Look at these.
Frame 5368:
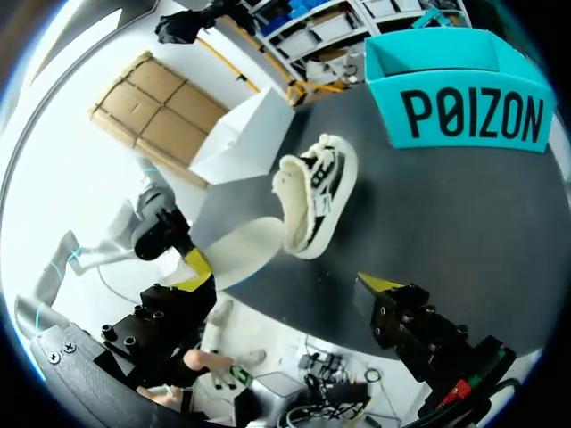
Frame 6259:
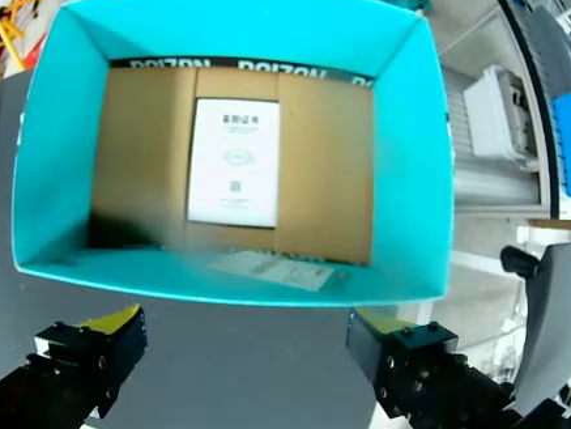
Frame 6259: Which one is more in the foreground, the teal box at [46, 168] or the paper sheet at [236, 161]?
The teal box.

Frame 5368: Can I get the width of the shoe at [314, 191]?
0.142 m.

